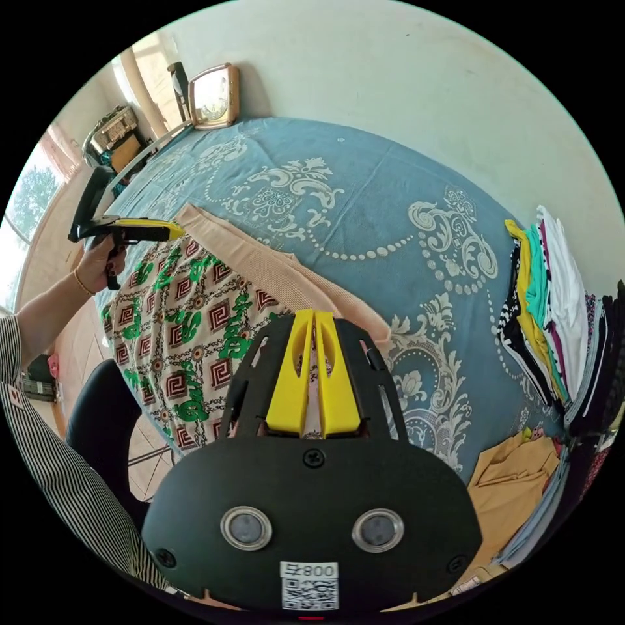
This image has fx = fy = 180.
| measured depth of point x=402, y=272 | 36.3 cm |
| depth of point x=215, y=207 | 45.6 cm |
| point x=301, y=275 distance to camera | 35.6 cm |
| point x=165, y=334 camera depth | 33.8 cm |
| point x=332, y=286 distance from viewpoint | 35.2 cm |
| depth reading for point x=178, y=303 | 36.3 cm |
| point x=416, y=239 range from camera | 38.5 cm |
